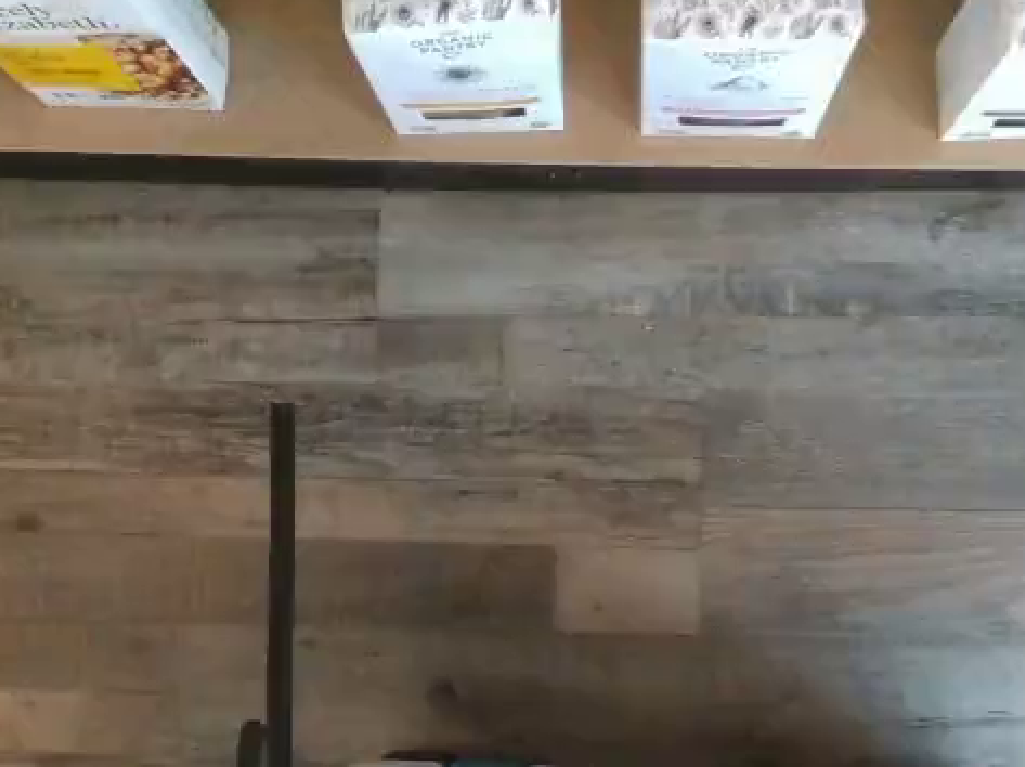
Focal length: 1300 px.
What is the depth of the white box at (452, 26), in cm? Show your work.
Actual size ~ 12.3 cm
Endpoints: (345, 29), (560, 23)
Size in the image = sqrt((560 - 345)**2 + (29 - 23)**2) = 215 px
Distance from the camera = focal length * actual size / size in the image = 1300 * 12.3 / 215 = 74.4 cm
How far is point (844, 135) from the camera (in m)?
0.907
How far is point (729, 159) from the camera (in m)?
0.913
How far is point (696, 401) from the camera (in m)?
0.966
